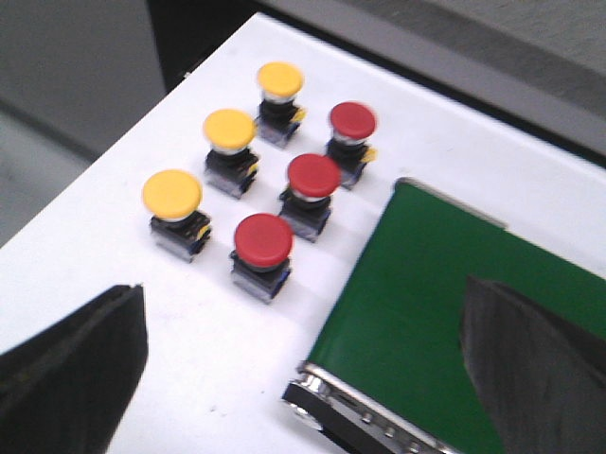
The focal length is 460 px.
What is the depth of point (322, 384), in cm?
25.9
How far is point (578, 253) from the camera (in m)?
0.404
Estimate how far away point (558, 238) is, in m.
0.410
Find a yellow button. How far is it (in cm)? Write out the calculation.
Location: (173, 191)
Opposite edges: (142, 194), (201, 194)
Apparent size = 201 − 142 = 59 px
Actual size ≈ 3.7 cm
Depth = focal length × actual size / apparent size = 460 × 3.7 / 59 = 28.8 cm
